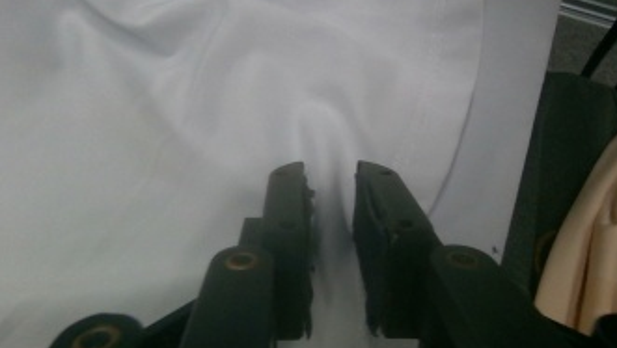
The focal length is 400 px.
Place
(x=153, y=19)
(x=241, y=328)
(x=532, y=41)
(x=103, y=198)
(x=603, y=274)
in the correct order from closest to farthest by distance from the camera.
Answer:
1. (x=241, y=328)
2. (x=103, y=198)
3. (x=153, y=19)
4. (x=532, y=41)
5. (x=603, y=274)

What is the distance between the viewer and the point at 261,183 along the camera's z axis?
0.101m

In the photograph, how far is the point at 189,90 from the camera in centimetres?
10.9

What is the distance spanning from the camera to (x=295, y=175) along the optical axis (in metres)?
0.094

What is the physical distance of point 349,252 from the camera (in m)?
0.095

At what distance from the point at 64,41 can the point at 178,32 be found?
0.032m

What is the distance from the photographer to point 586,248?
7.81 inches

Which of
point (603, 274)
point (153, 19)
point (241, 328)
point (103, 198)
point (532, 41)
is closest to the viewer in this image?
point (241, 328)

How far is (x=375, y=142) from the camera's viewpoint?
0.108 metres

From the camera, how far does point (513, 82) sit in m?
0.142

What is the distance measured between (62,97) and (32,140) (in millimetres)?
14

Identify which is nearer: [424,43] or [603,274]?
[424,43]

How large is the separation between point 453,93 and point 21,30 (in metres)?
0.125

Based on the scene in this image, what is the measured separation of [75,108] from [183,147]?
31mm

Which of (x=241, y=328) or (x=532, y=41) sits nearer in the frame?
(x=241, y=328)

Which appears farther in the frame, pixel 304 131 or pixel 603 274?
pixel 603 274

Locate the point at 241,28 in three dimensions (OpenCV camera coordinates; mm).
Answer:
(-20, -43, 119)

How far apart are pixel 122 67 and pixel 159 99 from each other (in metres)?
0.016

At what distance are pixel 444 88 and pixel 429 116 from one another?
0.44 inches

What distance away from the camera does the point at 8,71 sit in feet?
0.348

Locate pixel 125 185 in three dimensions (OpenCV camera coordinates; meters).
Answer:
(-0.045, 0.003, 0.097)

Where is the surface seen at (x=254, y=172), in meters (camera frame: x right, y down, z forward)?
(-0.014, 0.000, 0.101)

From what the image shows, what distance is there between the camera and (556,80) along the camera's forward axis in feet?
0.811
